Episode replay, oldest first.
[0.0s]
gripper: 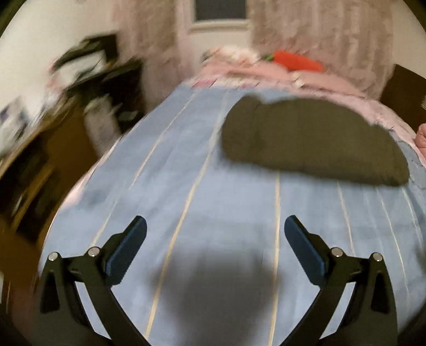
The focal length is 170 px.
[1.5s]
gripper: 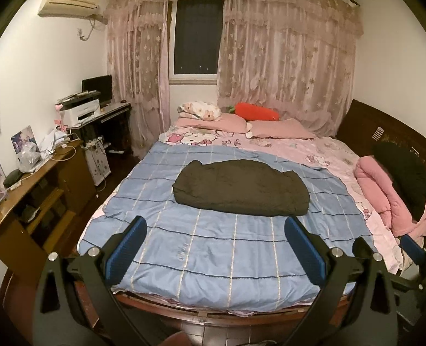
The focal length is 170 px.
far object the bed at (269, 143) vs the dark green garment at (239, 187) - the bed
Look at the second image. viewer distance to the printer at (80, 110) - 1.074 meters
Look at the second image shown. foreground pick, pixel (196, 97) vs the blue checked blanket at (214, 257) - the blue checked blanket at (214, 257)
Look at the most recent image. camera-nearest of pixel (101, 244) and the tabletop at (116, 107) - pixel (101, 244)
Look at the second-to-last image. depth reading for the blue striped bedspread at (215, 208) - 0.277 meters
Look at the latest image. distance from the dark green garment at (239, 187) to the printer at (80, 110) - 1.479 meters
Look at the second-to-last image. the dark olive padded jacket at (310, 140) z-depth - 0.292 meters
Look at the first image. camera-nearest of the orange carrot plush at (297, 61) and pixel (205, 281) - pixel (205, 281)
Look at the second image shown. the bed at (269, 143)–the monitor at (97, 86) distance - 2.011 meters
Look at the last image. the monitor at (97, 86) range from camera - 1.447 meters
